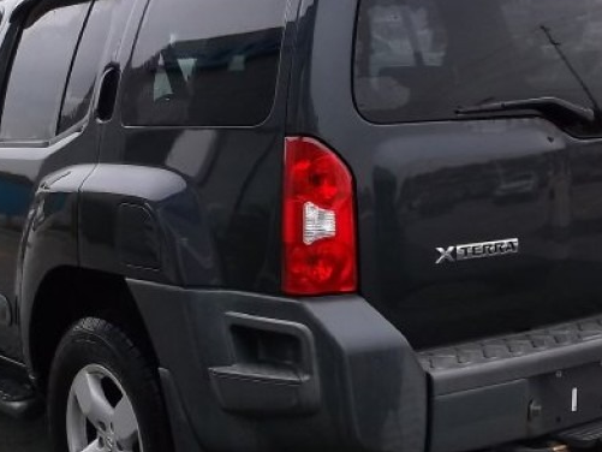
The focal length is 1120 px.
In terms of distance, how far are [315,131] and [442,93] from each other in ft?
1.47

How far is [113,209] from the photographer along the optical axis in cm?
340

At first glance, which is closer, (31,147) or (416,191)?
(416,191)

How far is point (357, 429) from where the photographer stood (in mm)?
2914

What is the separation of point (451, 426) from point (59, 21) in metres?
2.17

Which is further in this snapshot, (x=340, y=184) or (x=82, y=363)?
(x=82, y=363)

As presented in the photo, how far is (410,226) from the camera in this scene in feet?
10.0

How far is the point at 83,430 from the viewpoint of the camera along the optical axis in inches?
148

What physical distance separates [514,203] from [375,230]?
48cm

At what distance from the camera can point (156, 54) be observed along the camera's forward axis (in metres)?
3.49

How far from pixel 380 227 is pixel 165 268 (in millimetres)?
644

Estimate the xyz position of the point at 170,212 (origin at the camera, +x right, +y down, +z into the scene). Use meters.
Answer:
(-0.38, -0.04, 3.21)

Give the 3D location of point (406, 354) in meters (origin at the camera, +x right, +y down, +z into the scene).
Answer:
(0.28, 0.33, 2.95)

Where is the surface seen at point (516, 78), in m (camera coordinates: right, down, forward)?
(0.64, -0.44, 3.36)

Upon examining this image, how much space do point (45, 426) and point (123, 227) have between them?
216 cm

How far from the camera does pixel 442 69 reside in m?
3.22

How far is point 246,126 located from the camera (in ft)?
10.2

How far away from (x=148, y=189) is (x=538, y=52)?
1255 millimetres

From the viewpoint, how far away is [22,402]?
4.09m

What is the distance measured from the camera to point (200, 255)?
315 centimetres

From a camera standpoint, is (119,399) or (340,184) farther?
(119,399)
